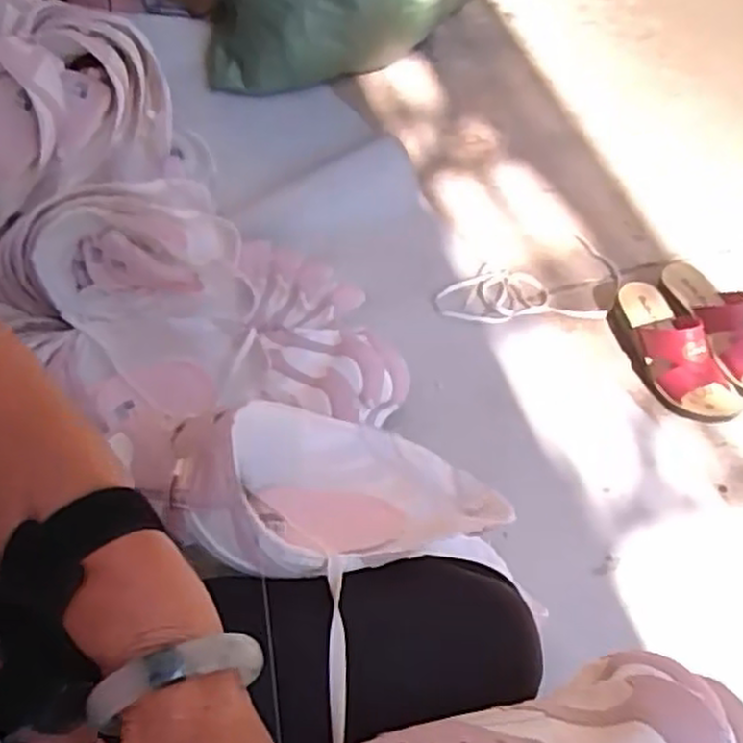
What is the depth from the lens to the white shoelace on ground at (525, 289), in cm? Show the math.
Edges: (435, 295), (621, 284)
Actual size parallel to the image plane: about 26.5 cm
Size in pixels = sqrt((621 - 435)^2 + (295 - 284)^2) = 186 px
Focal length: about 740 px
Distance from the camera = focal length * actual size / size in pixels = 740 * 26.5 / 186 = 105.4 cm
